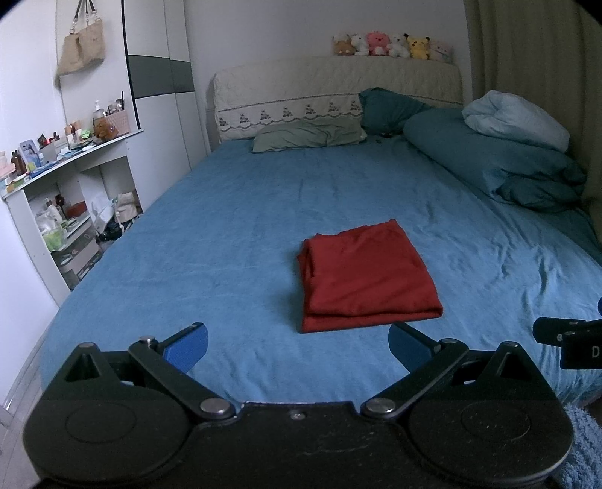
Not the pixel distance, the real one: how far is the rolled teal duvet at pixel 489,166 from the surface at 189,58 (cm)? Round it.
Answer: 209
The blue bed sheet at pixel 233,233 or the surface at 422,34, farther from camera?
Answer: surface at 422,34
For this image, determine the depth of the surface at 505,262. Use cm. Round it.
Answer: 47
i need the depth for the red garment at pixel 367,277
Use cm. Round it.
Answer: 47
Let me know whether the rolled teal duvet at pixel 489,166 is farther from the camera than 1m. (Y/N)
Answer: N
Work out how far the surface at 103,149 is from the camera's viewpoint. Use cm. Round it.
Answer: 94
